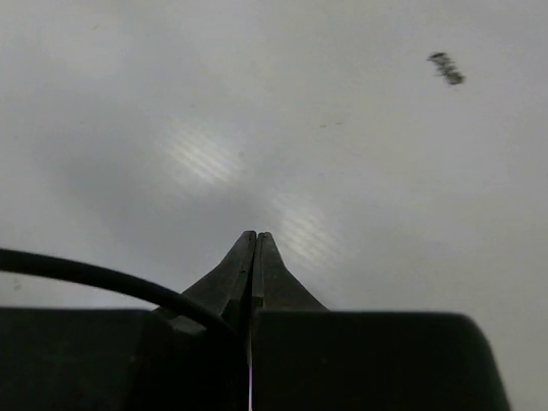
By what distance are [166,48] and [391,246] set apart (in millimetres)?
224

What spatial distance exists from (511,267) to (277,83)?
0.192 meters

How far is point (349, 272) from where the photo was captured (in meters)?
0.249

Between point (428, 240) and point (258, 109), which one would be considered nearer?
point (428, 240)

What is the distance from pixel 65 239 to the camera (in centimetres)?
28.3

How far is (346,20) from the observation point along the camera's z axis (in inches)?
11.31

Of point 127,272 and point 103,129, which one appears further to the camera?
point 103,129

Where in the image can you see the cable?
(40, 270)

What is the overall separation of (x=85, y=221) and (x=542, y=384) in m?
0.301

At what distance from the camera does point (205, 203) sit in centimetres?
27.3

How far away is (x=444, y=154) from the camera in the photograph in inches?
10.06

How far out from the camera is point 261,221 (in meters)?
0.264

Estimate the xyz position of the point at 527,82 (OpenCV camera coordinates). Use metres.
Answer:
(0.166, -0.080, 0.257)

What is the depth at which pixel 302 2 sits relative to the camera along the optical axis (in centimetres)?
29.6

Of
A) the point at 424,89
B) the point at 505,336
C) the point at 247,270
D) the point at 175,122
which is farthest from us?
the point at 175,122

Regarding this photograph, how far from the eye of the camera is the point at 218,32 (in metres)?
0.302

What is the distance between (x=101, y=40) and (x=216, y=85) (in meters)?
0.112

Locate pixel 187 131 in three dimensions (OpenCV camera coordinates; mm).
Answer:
(-63, -53, 287)
